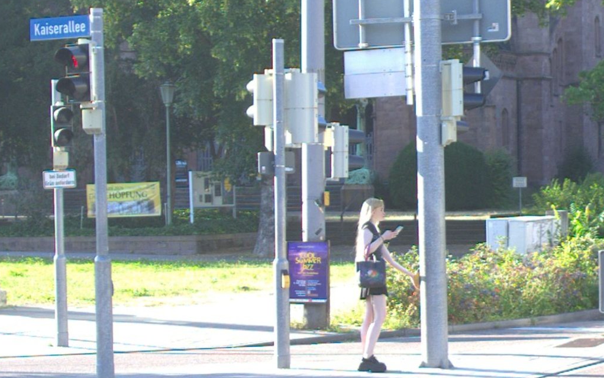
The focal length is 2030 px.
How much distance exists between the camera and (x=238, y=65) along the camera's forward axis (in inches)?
2105

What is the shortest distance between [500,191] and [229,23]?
78.7 feet

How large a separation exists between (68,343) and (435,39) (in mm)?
8452

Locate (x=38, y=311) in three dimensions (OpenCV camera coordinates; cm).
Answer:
(-411, 191, 3185)

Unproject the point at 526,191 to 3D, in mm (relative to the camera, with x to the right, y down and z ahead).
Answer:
(8222, 78, 74202)

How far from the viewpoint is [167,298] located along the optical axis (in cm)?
3495

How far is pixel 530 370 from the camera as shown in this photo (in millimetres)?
20849

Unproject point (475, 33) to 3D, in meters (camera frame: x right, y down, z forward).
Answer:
(1.82, -1.61, 21.20)

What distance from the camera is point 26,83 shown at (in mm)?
65522

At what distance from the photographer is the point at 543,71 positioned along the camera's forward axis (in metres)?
79.3

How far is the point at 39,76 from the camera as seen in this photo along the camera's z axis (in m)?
65.9

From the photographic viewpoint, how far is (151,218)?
62247mm

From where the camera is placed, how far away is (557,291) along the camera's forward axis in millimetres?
31676

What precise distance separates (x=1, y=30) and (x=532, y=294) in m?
35.7

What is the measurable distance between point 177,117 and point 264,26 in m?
11.3

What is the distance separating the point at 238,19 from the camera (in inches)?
2016
